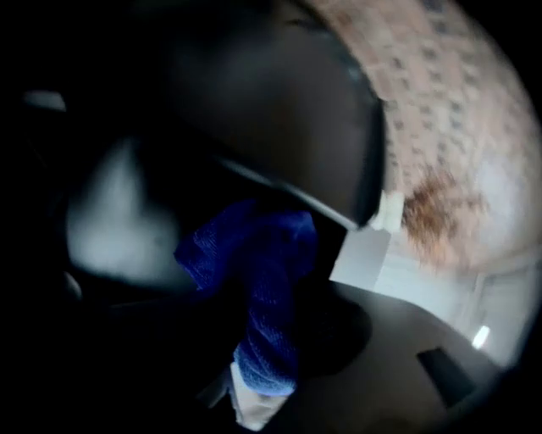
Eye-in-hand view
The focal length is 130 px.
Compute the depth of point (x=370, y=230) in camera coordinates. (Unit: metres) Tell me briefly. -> Maybe 0.295 metres.
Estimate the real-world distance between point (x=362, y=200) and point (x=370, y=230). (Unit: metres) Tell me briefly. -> Around 0.299 metres, point to point.
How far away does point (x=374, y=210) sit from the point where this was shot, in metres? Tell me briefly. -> About 0.078 metres.
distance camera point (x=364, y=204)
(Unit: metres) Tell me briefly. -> 0.082 metres.
